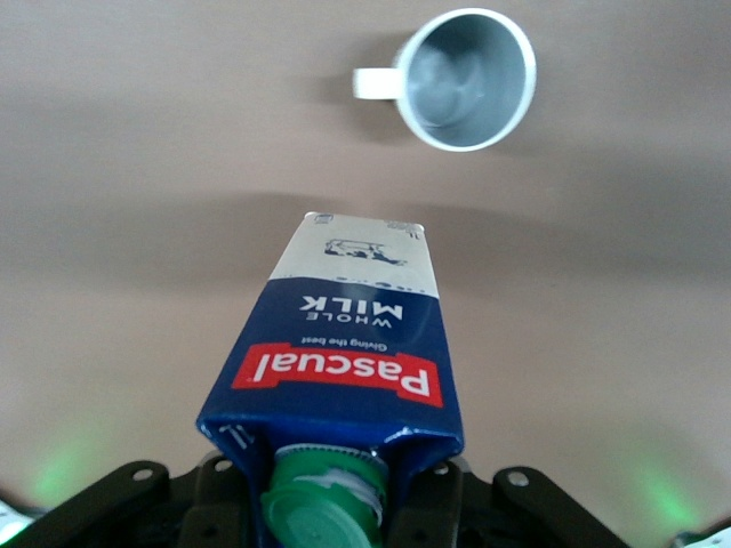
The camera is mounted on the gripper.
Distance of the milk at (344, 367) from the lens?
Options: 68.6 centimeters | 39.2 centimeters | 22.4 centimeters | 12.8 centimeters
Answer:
12.8 centimeters
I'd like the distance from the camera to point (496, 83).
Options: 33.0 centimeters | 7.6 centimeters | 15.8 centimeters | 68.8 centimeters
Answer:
33.0 centimeters
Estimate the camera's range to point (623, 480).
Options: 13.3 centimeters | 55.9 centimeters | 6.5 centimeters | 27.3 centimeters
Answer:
55.9 centimeters
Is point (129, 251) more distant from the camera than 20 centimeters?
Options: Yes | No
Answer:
Yes
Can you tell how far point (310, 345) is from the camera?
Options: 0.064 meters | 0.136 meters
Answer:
0.136 meters
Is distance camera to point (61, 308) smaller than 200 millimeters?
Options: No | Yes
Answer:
No
